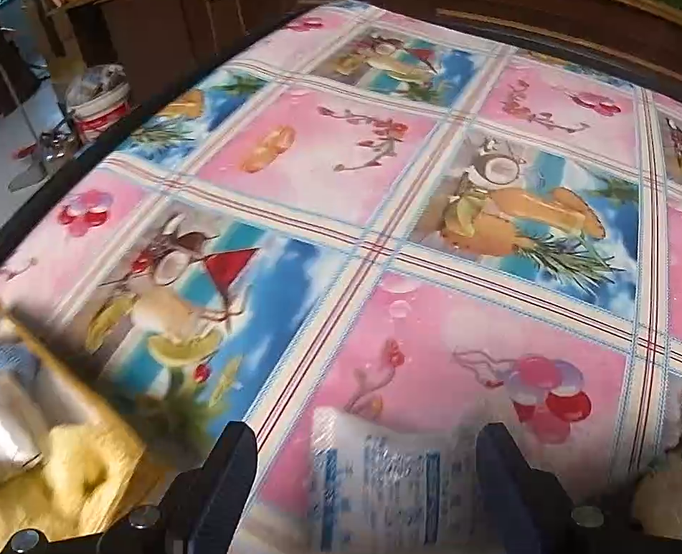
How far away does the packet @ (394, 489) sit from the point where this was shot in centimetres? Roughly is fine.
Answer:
15cm
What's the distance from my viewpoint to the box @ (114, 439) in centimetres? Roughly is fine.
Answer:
13cm
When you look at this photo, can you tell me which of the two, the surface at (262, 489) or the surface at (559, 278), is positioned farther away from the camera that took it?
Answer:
The surface at (559, 278)
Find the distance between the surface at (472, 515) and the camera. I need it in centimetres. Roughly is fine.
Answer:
14cm
